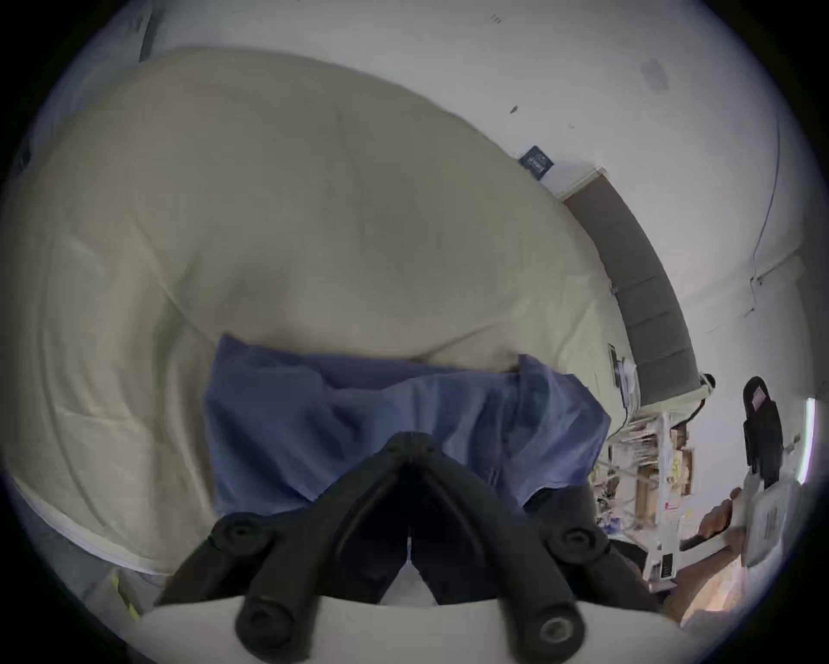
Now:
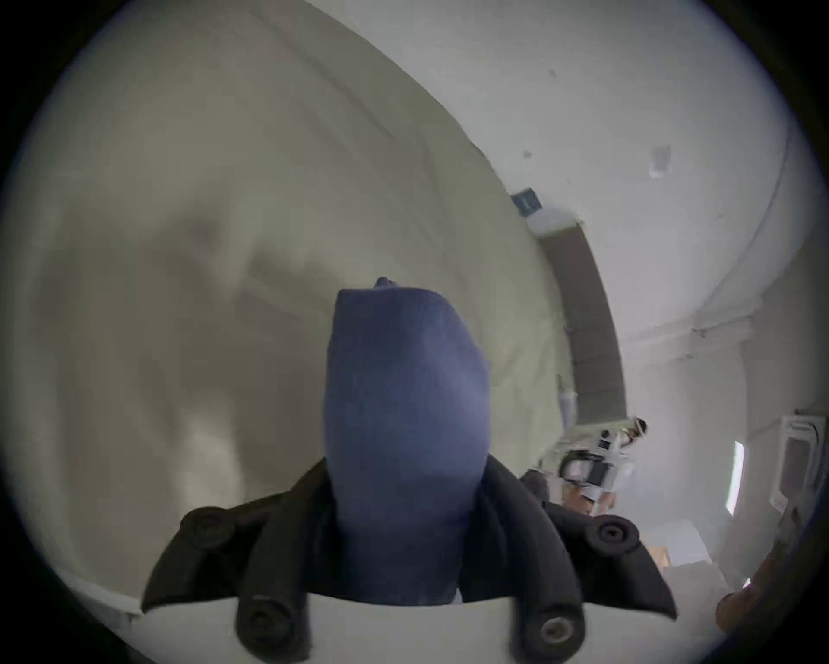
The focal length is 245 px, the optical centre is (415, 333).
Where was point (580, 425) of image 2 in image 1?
[648, 404]
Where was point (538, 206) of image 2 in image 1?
[549, 164]
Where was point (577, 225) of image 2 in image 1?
[599, 174]
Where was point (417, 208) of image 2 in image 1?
[287, 144]
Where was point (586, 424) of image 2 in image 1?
[655, 402]
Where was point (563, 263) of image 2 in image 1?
[594, 219]
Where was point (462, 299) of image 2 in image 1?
[351, 215]
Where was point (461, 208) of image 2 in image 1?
[383, 142]
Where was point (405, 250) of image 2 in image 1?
[247, 177]
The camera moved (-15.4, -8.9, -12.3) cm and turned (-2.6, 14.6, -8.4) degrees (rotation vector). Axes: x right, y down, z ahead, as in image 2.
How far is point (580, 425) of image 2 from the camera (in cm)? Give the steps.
Match in image 1: (648, 404)
Lens distortion: too large to triangulate
Depth by eye ≈ 96.1 cm
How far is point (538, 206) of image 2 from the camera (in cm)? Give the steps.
Match in image 1: (549, 164)
Lens distortion: too large to triangulate
Depth by eye ≈ 117.8 cm
